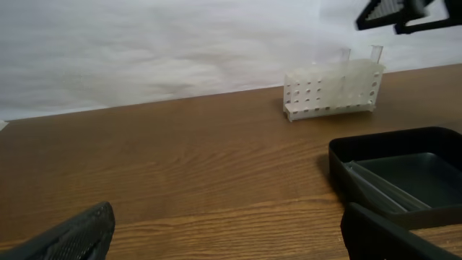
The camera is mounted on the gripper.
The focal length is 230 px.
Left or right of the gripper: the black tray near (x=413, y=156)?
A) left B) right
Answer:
B
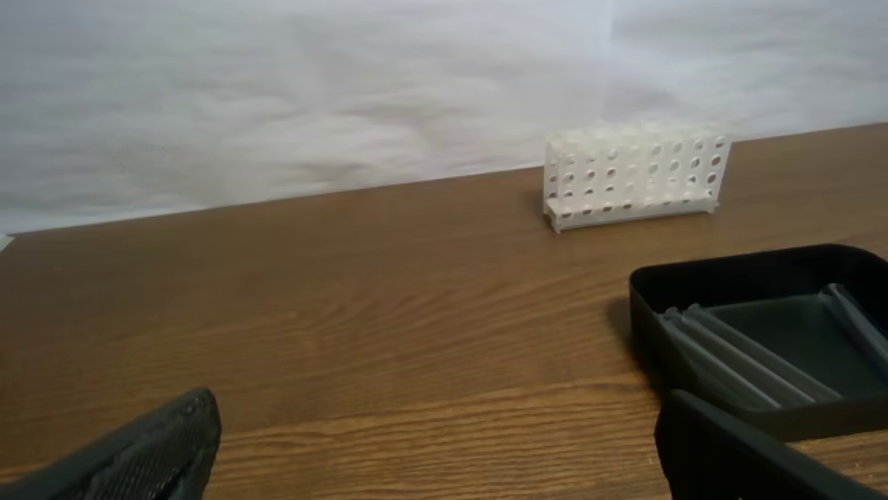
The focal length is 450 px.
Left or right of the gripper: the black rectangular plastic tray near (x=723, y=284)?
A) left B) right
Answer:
B
